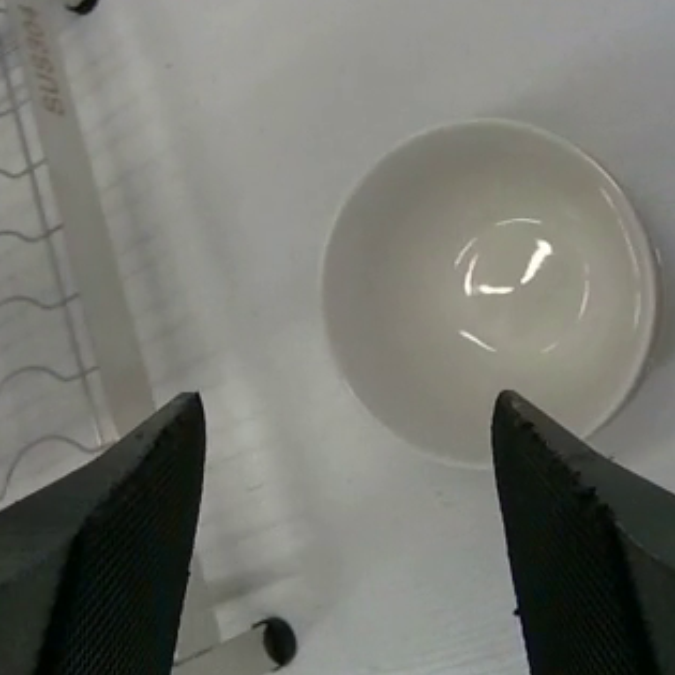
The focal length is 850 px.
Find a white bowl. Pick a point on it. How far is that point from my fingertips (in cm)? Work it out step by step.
Where the fingertips would meet: pixel (349, 387), depth ≈ 14.9 cm
White bowl: pixel (491, 262), depth ≈ 33.0 cm
Ahead = object depth − fingertip depth = 33.0 − 14.9 = 18.1 cm
Right of the fingertips ≈ 5.4 cm
Down from the fingertips ≈ -2.7 cm
Distance = √(ahead² + right² + down²) = √(18.1² + 5.4² + (-2.7)²) = 19.1 cm
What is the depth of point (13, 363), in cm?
43.2
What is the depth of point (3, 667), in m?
0.062
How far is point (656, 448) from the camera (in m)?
0.330
